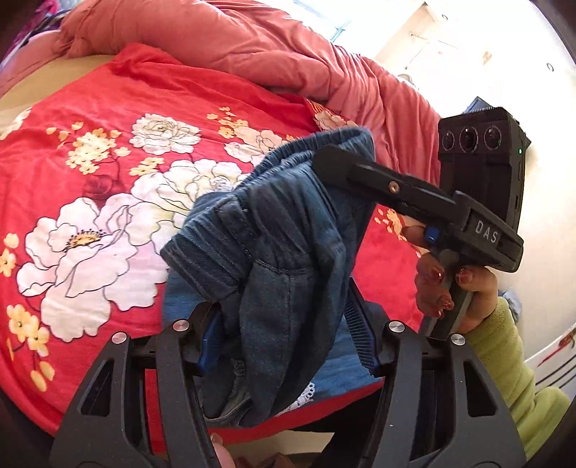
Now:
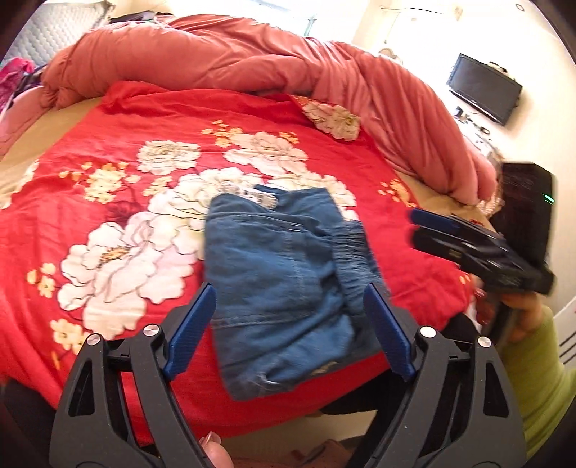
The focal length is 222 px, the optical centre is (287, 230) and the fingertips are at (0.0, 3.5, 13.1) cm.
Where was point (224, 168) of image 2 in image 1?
[222, 161]
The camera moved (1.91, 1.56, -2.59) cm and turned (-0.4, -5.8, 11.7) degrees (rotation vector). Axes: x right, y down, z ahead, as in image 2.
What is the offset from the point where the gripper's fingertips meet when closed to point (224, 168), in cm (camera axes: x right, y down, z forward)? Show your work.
In image 1: (222, 161)
Lens distortion: small
With the camera's turn undone = (222, 161) rotated by (0.4, 5.8, -11.7) degrees = (233, 173)
Shift in x = 233 - 224 = 9 px, too small to triangulate
Depth by eye ≈ 32.9 cm
Right of the camera ≈ -9.9 cm
Down from the camera ≈ -9.7 cm
Offset = (right, down, depth) - fingertips = (-9.9, -9.7, 32.9) - (0.0, 3.5, 13.1) = (-9.9, -13.2, 19.8) cm
Between the fingers? no
